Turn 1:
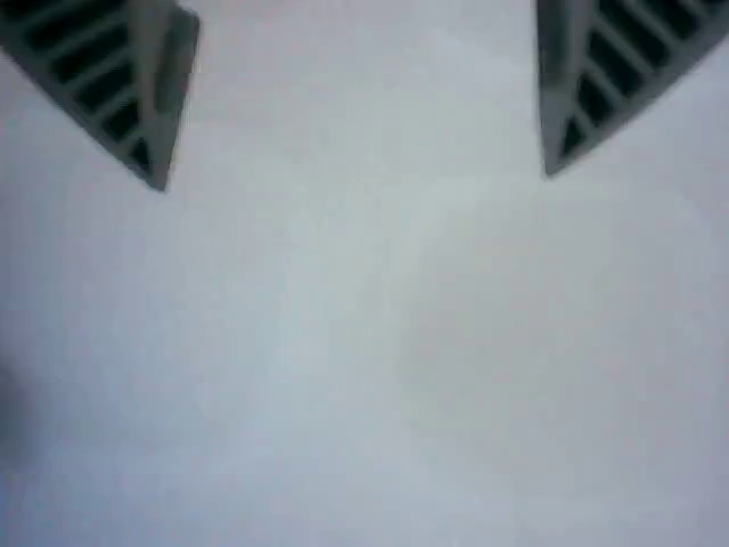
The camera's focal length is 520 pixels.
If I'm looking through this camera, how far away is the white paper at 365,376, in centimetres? around 18.5 cm
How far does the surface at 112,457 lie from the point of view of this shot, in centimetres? around 19.2 cm
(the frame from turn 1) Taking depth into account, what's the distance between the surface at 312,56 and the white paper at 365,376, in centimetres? around 11.1 cm
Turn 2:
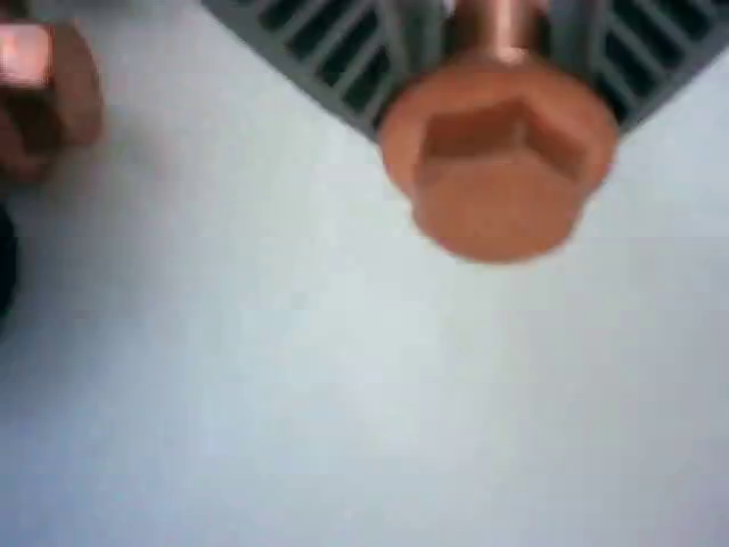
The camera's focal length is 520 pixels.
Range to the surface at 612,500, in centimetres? around 19.4 cm
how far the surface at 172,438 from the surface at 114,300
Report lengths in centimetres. around 5.6 cm
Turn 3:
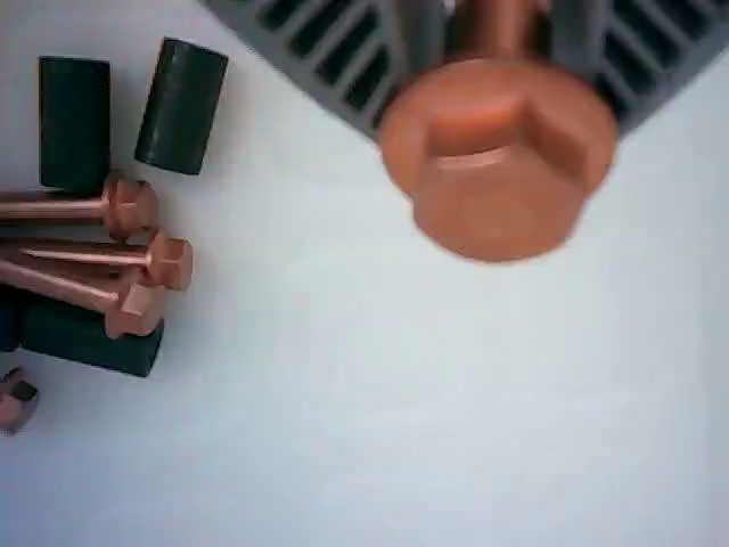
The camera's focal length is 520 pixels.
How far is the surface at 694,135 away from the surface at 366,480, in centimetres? around 29.0 cm
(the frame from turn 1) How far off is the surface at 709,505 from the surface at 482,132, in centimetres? around 15.6 cm
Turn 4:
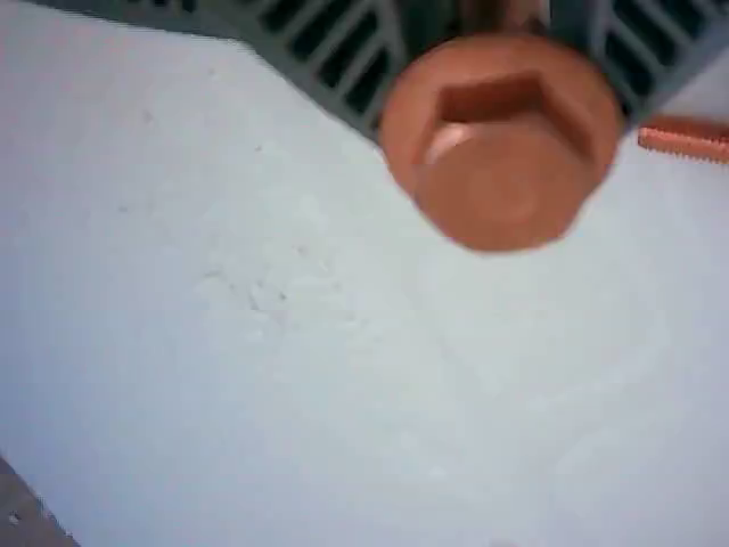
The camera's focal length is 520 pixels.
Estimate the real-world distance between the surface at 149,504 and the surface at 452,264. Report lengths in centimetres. around 16.3 cm
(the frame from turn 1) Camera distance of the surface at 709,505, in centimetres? around 18.5 cm
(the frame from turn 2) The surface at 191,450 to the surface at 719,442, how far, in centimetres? around 17.7 cm
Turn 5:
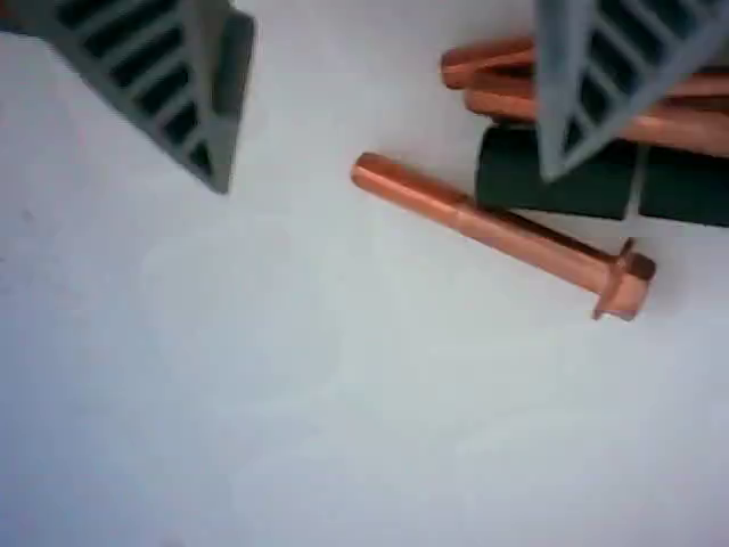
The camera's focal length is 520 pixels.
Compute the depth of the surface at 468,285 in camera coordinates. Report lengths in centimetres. around 22.6 cm
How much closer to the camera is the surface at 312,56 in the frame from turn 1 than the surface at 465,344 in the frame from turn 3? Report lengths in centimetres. 14.2 cm
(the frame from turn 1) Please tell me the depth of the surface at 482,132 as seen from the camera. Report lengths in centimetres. around 17.4 cm
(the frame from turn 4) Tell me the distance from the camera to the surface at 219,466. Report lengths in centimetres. around 21.0 cm
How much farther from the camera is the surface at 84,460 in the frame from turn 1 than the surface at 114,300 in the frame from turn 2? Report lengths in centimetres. 5.3 cm
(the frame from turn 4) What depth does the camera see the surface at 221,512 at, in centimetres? around 20.6 cm
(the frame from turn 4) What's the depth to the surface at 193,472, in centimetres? around 20.7 cm
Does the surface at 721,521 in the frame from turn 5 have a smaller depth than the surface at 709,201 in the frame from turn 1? no
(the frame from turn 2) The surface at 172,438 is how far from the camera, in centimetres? around 17.0 cm
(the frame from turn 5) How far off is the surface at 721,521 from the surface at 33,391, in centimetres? around 29.9 cm
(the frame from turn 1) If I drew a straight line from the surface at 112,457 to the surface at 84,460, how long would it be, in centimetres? around 1.1 cm
